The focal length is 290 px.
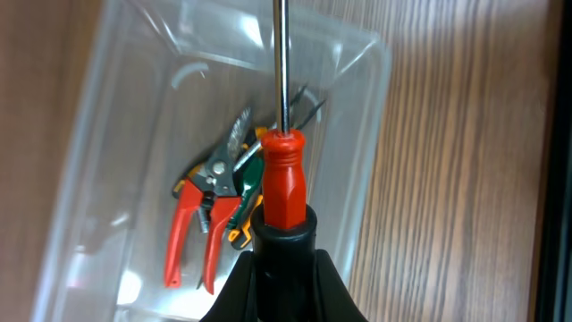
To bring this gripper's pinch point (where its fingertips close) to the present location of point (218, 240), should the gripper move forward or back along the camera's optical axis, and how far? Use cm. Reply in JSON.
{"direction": "forward", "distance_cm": 15.7}

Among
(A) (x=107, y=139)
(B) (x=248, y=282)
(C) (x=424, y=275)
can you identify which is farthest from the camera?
(C) (x=424, y=275)

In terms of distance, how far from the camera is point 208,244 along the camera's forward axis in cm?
25.2

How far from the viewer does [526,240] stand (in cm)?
32.0

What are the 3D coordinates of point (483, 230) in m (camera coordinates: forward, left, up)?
(0.314, -0.216, -0.075)

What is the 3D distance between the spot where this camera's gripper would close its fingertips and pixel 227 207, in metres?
0.161

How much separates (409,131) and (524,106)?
13.7 centimetres

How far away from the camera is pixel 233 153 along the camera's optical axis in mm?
248

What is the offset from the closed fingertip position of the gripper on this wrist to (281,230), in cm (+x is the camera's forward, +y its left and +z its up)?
(-1.5, 0.1, 1.5)

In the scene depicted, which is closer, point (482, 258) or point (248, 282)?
point (248, 282)

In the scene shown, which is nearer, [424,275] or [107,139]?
[107,139]

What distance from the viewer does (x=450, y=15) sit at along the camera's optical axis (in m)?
0.303

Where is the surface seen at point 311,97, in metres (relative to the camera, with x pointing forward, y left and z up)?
(0.286, -0.024, 0.064)

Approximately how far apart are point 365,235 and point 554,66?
0.283 m

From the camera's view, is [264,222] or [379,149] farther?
[379,149]

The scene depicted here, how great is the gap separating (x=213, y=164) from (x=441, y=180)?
0.773 feet

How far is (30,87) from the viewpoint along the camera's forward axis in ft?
0.844

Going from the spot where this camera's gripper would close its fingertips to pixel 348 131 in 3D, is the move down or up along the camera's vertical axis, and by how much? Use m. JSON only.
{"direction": "up", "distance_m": 0.064}

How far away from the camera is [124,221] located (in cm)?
26.9

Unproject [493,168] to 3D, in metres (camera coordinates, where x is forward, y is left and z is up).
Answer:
(0.313, -0.226, -0.007)

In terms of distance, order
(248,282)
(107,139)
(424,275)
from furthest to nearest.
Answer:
(424,275) > (107,139) > (248,282)

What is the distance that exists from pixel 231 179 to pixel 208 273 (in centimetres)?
8.6

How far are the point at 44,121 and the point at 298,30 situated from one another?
0.250 m

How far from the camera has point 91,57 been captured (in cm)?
26.3

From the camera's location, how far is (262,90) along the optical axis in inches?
11.09

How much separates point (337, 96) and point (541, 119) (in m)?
0.234

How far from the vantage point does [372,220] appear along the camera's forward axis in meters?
0.299
